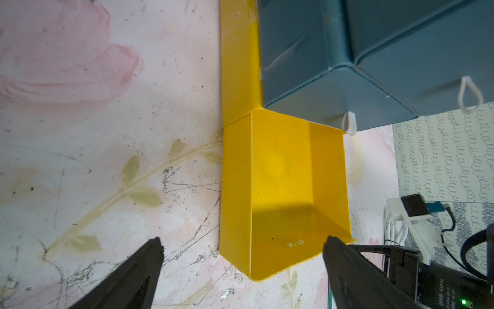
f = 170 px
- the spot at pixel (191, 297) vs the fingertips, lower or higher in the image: Lower.
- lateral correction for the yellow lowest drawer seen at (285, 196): Right.
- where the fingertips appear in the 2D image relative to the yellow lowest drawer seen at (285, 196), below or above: Below.
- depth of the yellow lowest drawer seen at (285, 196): 26.3 cm.
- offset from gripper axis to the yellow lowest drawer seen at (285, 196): Right by 6.4 cm, down by 9.0 cm.
